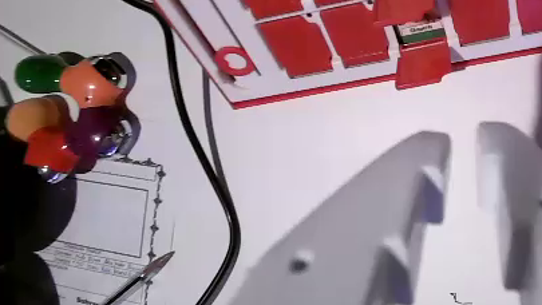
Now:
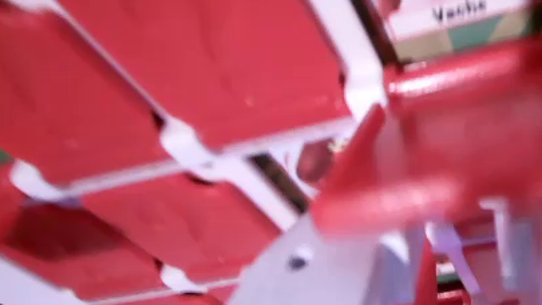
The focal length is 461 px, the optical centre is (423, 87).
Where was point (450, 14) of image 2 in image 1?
out of view
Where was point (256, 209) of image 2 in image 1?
out of view
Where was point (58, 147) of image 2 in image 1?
out of view
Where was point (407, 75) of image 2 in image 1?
out of view
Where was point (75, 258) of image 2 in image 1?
out of view
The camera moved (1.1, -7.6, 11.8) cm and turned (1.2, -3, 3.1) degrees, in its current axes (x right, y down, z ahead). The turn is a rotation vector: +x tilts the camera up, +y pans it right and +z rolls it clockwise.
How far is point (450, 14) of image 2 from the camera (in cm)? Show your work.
Same point in image 1: out of view, so can't triangulate
Estimated depth ≈ 6.6 cm
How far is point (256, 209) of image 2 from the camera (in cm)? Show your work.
Same point in image 1: out of view, so can't triangulate
Estimated depth ≈ 9.1 cm
